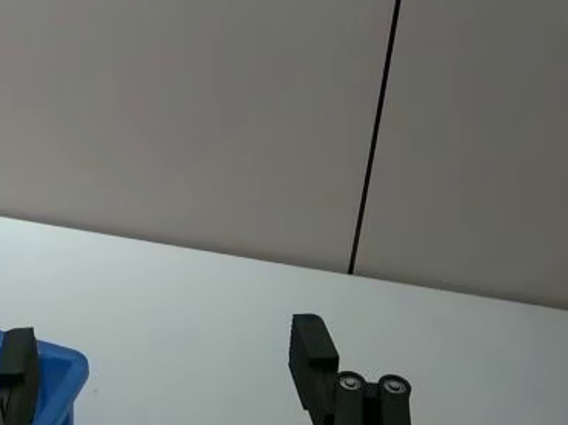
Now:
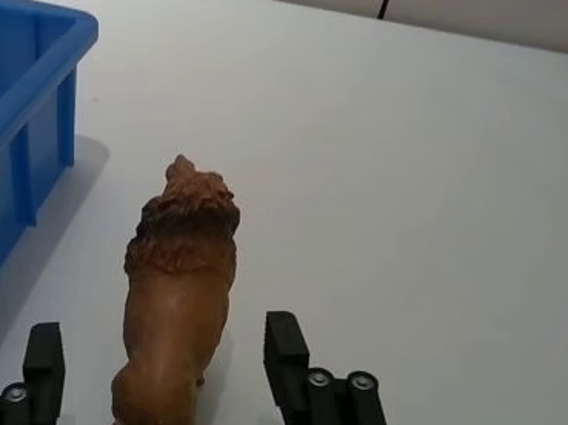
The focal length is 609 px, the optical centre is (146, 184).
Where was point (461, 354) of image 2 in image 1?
out of view
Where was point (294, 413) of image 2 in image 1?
on the gripper
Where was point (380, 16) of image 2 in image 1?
[350, 271]
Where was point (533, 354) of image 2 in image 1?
out of view
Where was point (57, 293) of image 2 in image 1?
out of view
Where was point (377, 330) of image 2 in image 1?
out of view
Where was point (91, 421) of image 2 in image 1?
out of view
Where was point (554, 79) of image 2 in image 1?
[504, 332]
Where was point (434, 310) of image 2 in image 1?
out of view
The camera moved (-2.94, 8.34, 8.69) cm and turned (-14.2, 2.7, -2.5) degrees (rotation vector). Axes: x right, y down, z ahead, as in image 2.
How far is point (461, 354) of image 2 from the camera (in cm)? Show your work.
Same point in image 1: out of view, so can't triangulate
Depth by eye ≈ 22.9 cm
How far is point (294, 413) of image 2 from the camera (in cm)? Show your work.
Same point in image 1: it moves with the camera, so can't triangulate
Depth by eye ≈ 14.5 cm
